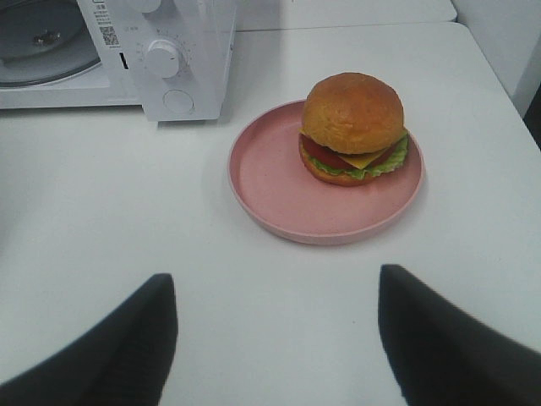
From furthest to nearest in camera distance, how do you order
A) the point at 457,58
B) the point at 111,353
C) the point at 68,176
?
the point at 457,58, the point at 68,176, the point at 111,353

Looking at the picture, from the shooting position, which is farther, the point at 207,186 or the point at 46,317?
the point at 207,186

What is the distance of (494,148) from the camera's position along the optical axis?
496 millimetres

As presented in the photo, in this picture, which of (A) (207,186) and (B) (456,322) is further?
(A) (207,186)

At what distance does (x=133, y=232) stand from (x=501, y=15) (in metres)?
0.536

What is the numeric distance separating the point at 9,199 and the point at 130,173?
0.133m

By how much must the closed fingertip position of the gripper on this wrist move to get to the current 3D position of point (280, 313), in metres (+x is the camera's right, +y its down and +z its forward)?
(0.008, 0.080, 0.256)

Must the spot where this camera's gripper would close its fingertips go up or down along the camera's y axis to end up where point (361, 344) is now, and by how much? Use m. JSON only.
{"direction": "down", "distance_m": 0.099}

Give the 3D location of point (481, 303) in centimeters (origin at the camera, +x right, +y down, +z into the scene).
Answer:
(18.4, 10.1, 37.4)

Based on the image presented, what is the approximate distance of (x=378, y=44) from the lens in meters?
0.652

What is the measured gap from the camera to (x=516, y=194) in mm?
450

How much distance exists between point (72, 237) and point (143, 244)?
77mm

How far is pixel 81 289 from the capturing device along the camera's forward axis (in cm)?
40.2

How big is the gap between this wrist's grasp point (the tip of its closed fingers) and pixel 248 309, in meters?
0.272

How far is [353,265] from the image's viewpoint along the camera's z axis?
404mm

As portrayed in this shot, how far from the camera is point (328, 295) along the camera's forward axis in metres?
0.385

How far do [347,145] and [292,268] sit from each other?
0.131 m

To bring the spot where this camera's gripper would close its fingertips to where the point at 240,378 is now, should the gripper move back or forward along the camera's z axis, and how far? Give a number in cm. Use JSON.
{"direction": "forward", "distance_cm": 22.2}

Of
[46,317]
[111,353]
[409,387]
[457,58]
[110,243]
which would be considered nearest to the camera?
[111,353]

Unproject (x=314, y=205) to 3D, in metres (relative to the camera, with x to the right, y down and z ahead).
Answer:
(0.047, 0.018, 0.450)

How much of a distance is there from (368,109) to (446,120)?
178 millimetres

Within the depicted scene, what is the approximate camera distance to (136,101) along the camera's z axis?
516mm

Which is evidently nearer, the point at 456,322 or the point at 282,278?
the point at 456,322

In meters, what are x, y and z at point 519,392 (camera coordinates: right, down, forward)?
(0.036, 0.030, 0.062)

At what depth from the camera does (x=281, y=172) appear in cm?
48.2

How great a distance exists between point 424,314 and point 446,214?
1.232 feet

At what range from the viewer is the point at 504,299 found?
0.375 metres
